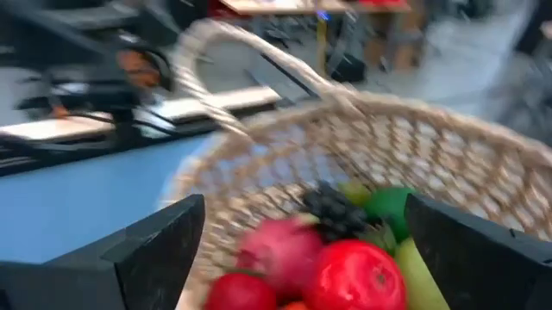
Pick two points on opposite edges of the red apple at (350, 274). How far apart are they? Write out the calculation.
Actual size ~ 6.3 cm
Endpoints: (316, 274), (401, 274)
Apparent size = 401 - 316 = 85 px
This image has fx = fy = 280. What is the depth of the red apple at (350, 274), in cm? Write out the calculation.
Distance from the camera = focal length * actual size / apparent size = 280 * 6.3 / 85 = 20.8 cm
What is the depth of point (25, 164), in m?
0.471
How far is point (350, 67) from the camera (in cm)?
293.3
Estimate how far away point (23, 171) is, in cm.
47.1
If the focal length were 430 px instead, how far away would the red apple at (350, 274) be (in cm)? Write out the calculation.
Distance from the camera = focal length * actual size / apparent size = 430 * 6.3 / 85 = 31.9 cm
